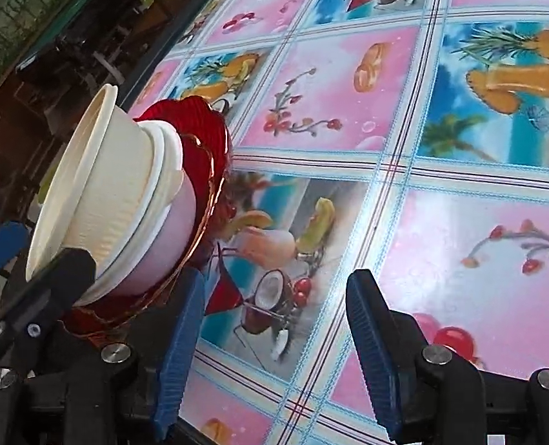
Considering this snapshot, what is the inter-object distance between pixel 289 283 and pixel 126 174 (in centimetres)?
11.0

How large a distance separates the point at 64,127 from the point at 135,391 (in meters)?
1.881

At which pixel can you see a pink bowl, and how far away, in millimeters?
(174, 234), 228 millimeters

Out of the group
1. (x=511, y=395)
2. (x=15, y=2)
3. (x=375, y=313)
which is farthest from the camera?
(x=15, y=2)

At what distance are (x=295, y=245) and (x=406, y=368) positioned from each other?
6.45 inches

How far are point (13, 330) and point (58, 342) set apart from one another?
0.672ft

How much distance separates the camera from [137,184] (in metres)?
0.212

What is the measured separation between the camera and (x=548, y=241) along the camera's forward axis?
15.8cm

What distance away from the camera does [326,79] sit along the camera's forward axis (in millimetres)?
297

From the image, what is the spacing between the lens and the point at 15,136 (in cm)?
247.7

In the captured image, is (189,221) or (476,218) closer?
(476,218)

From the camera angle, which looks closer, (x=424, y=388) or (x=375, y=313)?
(x=424, y=388)

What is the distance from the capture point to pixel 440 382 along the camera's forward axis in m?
0.071

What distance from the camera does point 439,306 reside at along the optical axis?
176mm

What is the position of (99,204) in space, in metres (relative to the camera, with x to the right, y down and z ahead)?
(-0.092, -0.008, 0.196)

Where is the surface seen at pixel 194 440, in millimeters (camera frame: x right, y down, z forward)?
(-46, 128, 205)

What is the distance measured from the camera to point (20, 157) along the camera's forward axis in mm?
2538

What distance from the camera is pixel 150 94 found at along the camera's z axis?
17.55 inches
